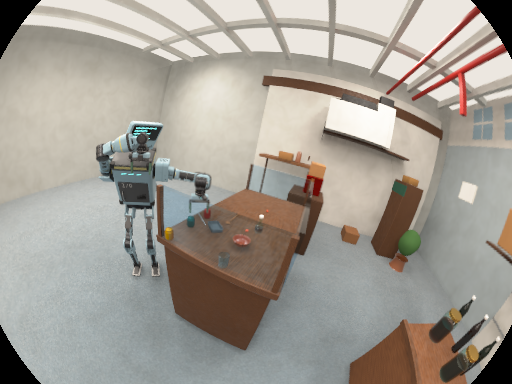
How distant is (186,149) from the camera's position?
4.90 m

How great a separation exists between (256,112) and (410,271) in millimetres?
4928

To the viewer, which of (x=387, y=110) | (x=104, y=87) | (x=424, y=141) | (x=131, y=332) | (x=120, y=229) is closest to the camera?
(x=131, y=332)

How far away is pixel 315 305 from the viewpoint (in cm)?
155.7

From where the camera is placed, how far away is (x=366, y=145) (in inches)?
117.61

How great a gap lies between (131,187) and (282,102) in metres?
3.51

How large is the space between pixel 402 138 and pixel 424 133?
70.3cm

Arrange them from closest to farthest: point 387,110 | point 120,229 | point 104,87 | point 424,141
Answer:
point 120,229
point 387,110
point 424,141
point 104,87

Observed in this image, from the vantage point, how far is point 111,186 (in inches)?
124.82

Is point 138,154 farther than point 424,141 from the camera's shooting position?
No

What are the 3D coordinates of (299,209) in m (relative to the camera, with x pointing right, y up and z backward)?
(0.458, -0.184, -1.785)

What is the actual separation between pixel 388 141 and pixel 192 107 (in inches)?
199.70

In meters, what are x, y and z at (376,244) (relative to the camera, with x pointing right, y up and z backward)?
(2.478, -1.079, -2.865)

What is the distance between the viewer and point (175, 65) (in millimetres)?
4408

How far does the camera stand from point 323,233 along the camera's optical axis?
3.29 metres

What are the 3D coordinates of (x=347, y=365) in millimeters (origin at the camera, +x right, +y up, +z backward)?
(802, -1521, -814)

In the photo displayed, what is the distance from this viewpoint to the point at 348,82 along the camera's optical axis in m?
2.92

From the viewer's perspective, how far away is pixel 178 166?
16.911ft

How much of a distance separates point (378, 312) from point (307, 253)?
1439 mm

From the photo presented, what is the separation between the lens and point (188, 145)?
4844 mm

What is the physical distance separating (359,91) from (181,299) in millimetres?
4508

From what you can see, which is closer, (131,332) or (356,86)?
(131,332)

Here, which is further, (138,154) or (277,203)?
(277,203)
